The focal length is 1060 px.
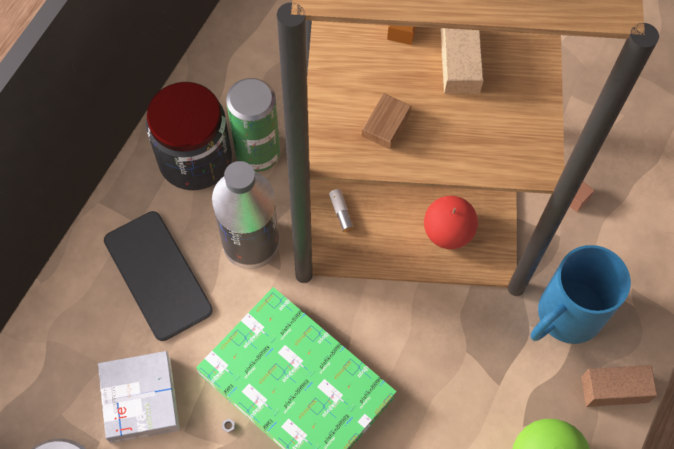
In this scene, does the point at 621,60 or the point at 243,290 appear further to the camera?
the point at 243,290

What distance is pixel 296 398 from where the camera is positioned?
1.115 metres

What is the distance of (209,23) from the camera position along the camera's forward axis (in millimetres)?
1329

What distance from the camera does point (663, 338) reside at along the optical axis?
1.176 m

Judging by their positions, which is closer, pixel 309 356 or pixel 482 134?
pixel 482 134

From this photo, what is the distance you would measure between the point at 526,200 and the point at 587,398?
0.244 meters

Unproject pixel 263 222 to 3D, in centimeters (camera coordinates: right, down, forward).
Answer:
(-7.6, -0.2, 109.6)

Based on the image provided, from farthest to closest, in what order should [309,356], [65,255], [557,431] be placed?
1. [65,255]
2. [309,356]
3. [557,431]

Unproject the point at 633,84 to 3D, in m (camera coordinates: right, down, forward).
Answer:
(0.214, -0.101, 0.764)

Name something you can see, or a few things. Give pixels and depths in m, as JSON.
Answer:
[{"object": "jar", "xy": [189, 135], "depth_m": 1.141}, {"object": "box", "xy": [138, 397], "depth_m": 1.115}]

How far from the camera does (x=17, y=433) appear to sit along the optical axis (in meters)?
1.127

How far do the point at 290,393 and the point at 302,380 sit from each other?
0.063ft

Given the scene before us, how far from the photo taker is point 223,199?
1074mm

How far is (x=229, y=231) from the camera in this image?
110.5 cm

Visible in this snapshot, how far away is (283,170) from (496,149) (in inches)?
13.76

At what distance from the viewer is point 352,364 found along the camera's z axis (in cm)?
113.0

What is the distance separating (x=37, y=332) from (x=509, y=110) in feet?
1.878

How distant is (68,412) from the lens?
1136 mm
